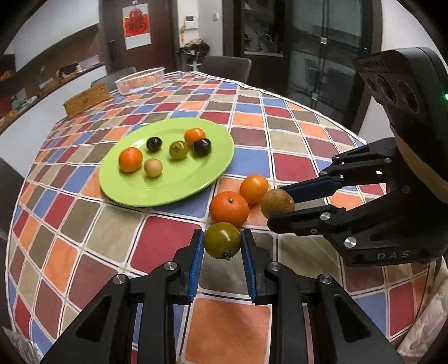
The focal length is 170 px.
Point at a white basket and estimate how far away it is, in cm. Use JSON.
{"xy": [143, 80], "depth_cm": 60.7}
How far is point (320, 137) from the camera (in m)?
0.319
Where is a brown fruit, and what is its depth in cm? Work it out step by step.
Location: (277, 201)
Edge pixels: (260, 207), (291, 197)
Size in the image = sqrt((291 - 260)**2 + (207 - 197)**2) = 33 px
True size ~ 2.7 cm
Depth = focal length * true size / size in the image = 170 * 2.7 / 33 = 13.9 cm
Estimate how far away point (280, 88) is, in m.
1.318
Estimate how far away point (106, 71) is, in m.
1.182
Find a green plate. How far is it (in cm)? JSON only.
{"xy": [182, 178], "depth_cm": 22.6}
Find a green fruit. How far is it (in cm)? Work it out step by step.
Location: (221, 238)
Edge pixels: (219, 258), (225, 222)
Size in the image = sqrt((225 - 219)**2 + (258 - 222)**2) = 36 px
True size ~ 2.6 cm
Depth = focal length * true size / size in the image = 170 * 2.6 / 36 = 12.3 cm
